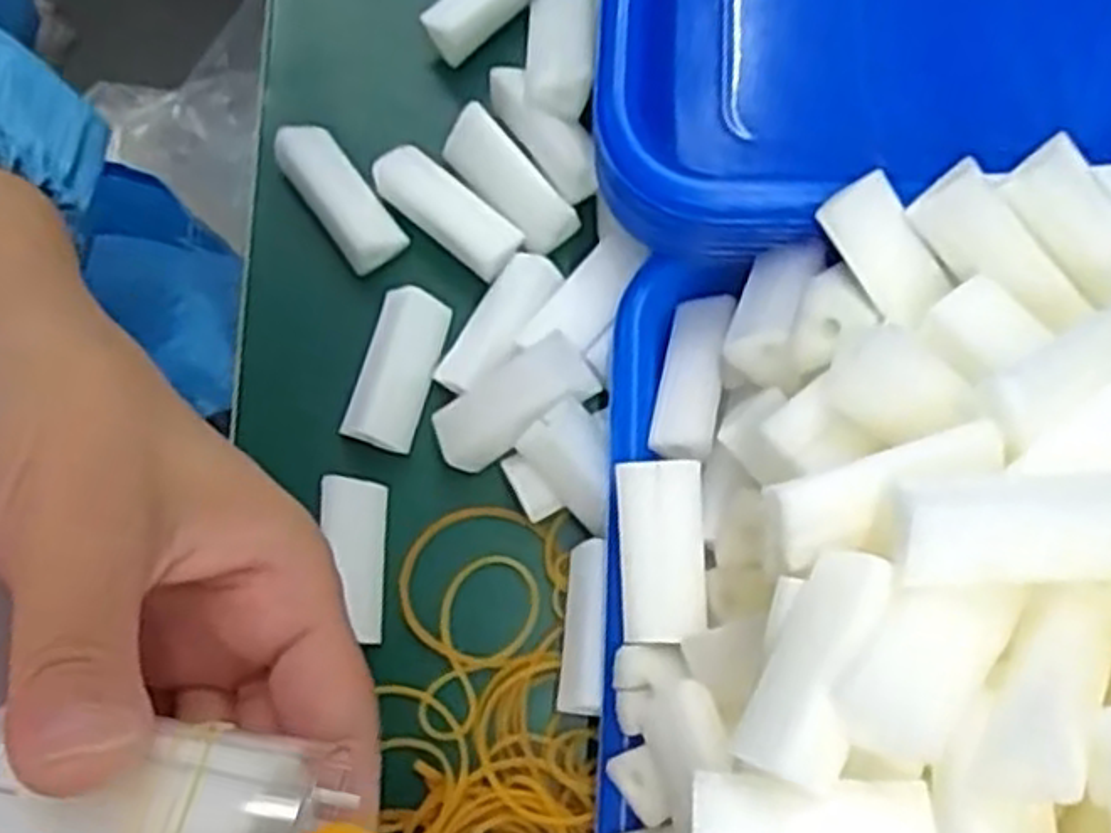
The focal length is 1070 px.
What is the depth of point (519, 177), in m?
0.310
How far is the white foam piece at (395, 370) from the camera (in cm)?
30.8
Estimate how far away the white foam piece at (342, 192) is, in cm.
31.7
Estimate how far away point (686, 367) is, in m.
0.276
